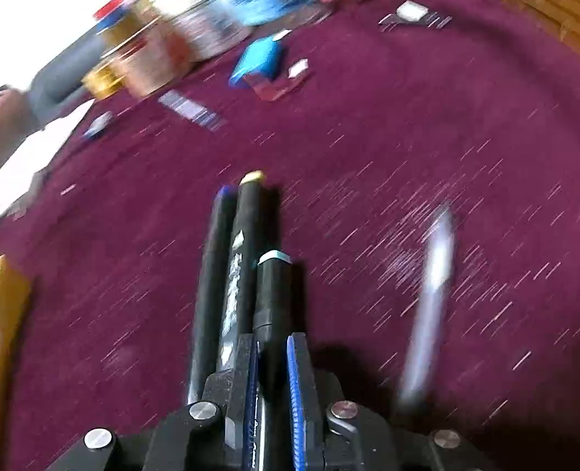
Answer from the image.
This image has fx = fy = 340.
The spot at pixel <319, 228> has a depth from the camera of 168 mm.
The spot at pixel <187, 239> has a depth from the camera of 200 mm.
The spot at pixel <221, 310> has a depth from the camera of 152 mm.
